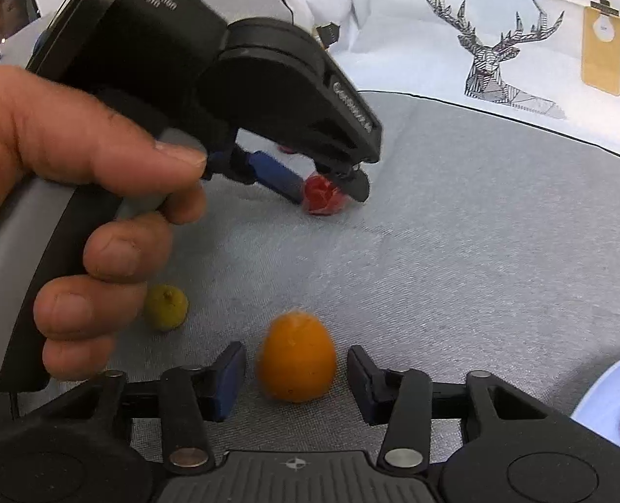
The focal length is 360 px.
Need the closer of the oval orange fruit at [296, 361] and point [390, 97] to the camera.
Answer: the oval orange fruit at [296, 361]
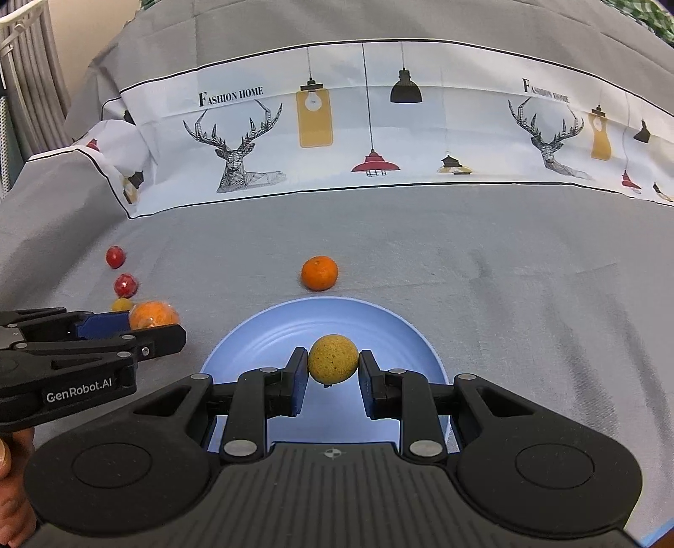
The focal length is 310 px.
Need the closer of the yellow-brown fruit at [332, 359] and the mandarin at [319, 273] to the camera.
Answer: the yellow-brown fruit
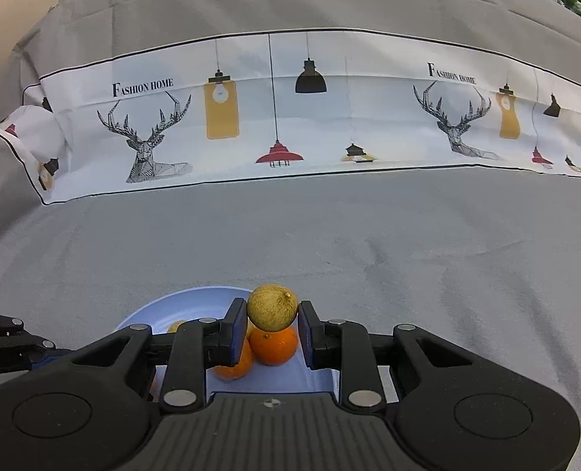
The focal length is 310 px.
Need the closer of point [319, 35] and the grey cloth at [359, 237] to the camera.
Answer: the grey cloth at [359, 237]
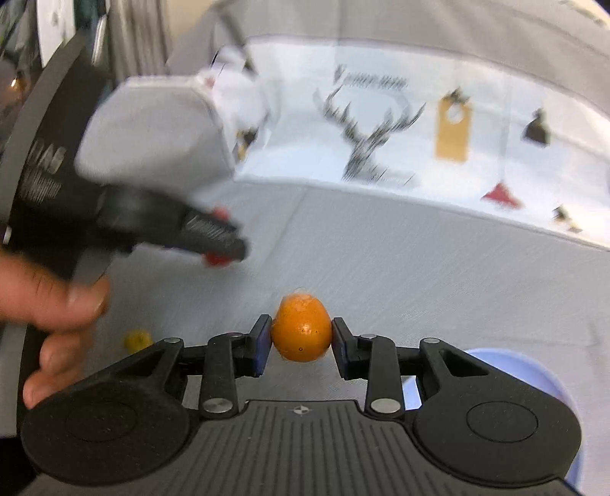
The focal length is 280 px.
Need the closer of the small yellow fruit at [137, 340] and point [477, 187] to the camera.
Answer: the small yellow fruit at [137, 340]
